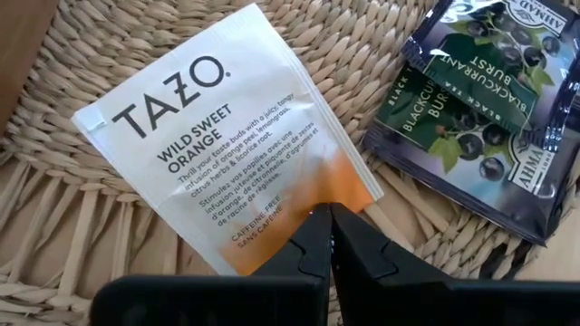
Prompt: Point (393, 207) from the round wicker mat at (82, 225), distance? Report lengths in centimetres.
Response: Looks like 11 centimetres.

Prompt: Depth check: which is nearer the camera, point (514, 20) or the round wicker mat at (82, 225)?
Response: The round wicker mat at (82, 225) is the nearer one.

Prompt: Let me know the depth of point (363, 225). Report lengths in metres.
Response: Its depth is about 0.08 metres.

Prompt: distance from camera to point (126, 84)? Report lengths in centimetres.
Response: The depth is 8 centimetres.

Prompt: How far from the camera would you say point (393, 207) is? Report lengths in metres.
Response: Maybe 0.11 metres.

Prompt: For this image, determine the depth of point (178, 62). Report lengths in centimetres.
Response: 9 centimetres or so.

